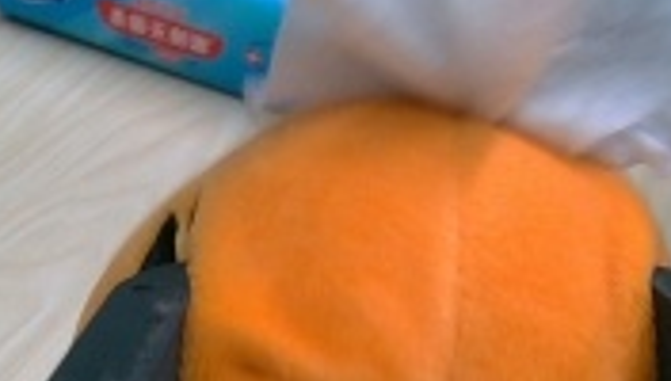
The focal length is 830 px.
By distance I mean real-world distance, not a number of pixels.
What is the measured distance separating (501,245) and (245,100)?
287 mm

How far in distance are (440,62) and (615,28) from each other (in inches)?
0.84

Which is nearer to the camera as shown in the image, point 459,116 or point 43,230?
point 459,116

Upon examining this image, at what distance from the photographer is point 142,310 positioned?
84 millimetres

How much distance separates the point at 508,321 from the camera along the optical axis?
0.08m

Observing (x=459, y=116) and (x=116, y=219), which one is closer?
(x=459, y=116)

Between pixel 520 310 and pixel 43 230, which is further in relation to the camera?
pixel 43 230

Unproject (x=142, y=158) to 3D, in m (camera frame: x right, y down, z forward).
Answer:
(-0.074, -0.012, 0.323)

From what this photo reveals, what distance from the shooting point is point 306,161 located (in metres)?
0.10

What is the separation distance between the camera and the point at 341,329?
82 mm

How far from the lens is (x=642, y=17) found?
101 mm

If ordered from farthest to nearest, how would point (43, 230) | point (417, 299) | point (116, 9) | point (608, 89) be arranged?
point (116, 9), point (43, 230), point (608, 89), point (417, 299)

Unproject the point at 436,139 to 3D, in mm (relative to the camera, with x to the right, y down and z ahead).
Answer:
(13, -7, 111)

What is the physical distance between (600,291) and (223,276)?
0.132 feet

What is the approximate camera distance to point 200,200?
0.10m

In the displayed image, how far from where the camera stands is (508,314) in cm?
8.3

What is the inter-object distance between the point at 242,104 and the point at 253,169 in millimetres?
270

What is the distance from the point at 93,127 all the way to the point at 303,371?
0.904 feet

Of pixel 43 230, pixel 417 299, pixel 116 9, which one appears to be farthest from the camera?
pixel 116 9

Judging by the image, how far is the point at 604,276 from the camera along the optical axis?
0.292 ft

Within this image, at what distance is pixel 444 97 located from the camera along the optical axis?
0.11 m

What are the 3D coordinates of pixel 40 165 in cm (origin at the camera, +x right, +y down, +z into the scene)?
(-11.1, -0.9, 31.3)

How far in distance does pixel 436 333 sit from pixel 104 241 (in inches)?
8.73
